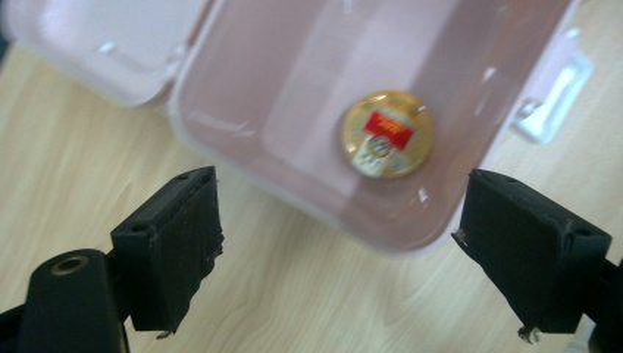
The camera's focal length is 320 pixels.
depth at the round gold candy tin at x=388, y=121: 26.7 centimeters
gripper opening for the round gold candy tin at x=388, y=121: 7.4 centimeters
